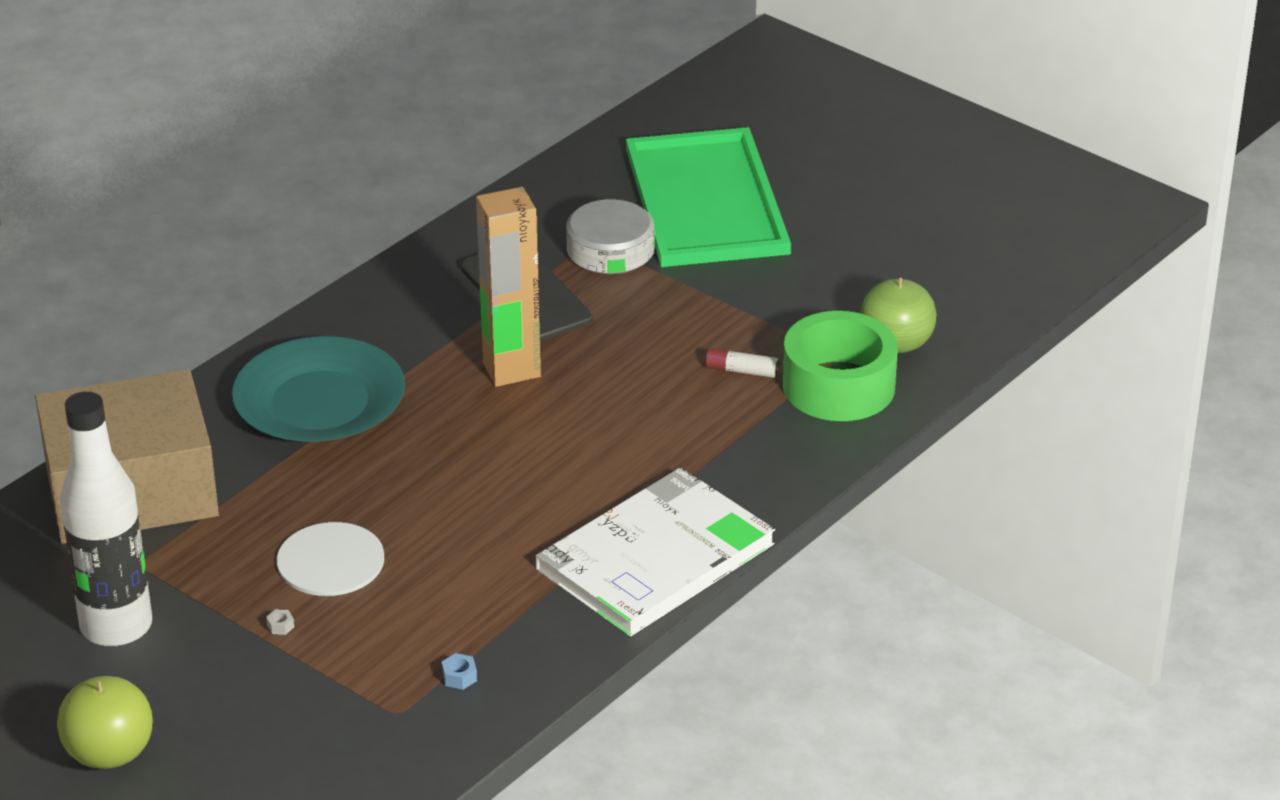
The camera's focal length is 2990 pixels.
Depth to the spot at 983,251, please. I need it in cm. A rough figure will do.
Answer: Roughly 291 centimeters.
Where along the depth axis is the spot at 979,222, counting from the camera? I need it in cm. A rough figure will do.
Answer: Roughly 295 centimeters.
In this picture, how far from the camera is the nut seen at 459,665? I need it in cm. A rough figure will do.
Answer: Roughly 244 centimeters.
